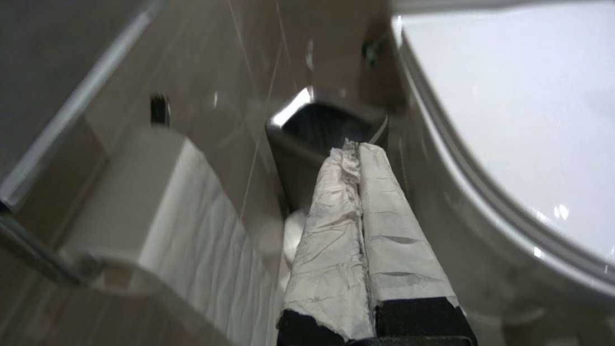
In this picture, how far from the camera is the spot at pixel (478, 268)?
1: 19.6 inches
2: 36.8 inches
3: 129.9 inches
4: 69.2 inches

1: 19.6 inches

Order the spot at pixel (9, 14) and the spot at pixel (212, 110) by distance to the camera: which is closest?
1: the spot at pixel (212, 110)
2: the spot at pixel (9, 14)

2: the spot at pixel (9, 14)

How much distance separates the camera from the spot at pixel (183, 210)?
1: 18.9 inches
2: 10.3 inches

2: 10.3 inches

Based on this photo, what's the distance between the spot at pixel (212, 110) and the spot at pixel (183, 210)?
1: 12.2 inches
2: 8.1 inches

1: 12.2 inches

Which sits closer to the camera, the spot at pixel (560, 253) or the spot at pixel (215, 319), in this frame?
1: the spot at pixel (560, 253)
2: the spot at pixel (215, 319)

2: the spot at pixel (215, 319)

